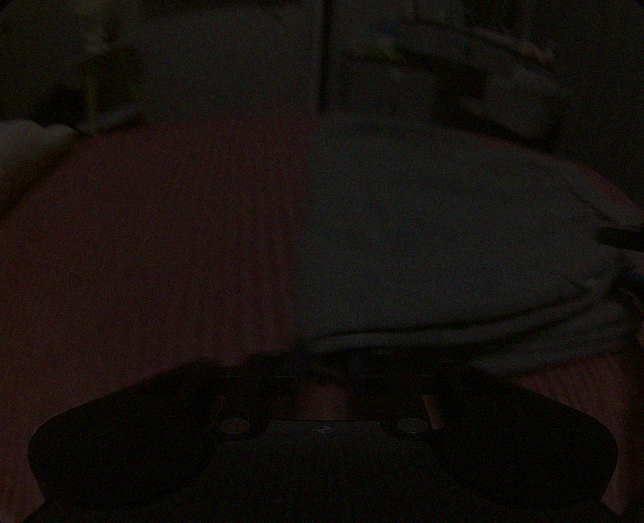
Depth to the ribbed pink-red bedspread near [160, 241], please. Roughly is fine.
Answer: 23 cm from the camera.
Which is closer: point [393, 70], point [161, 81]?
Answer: Point [393, 70] sits closer.
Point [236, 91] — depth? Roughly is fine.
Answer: About 150 cm.
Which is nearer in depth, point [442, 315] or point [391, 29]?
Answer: The closer one is point [442, 315].
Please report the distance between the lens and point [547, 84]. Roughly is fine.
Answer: About 87 cm from the camera.
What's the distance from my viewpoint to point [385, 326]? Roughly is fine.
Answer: I'd say 12 cm.
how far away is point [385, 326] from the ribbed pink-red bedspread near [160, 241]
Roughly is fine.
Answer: About 20 cm.
